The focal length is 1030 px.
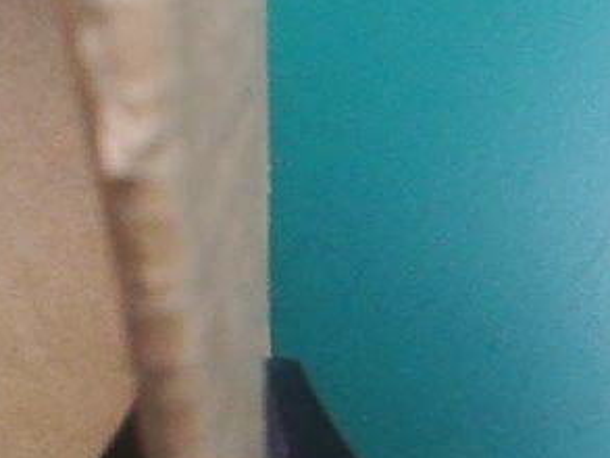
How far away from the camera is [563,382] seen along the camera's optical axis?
294 mm

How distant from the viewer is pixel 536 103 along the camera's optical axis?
0.311 meters

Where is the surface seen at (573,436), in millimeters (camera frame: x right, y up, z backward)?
(72, -55, -290)

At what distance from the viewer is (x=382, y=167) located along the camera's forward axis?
12.74 inches

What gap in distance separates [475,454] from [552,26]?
0.128 metres

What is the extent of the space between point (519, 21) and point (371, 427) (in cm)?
13.0

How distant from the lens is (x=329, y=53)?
13.30 inches

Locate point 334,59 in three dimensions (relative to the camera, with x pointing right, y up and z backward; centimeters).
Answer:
(1.0, 5.6, -33.7)

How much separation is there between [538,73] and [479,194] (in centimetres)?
4.0

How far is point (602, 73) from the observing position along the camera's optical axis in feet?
1.004

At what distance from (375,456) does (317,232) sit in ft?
0.229

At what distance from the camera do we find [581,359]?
29.3cm

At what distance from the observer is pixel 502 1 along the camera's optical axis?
32.1cm

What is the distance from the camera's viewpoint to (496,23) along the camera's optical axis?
32.0 centimetres

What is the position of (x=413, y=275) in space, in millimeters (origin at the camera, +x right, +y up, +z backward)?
(32, -14, -313)

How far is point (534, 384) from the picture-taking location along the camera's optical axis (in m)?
0.296
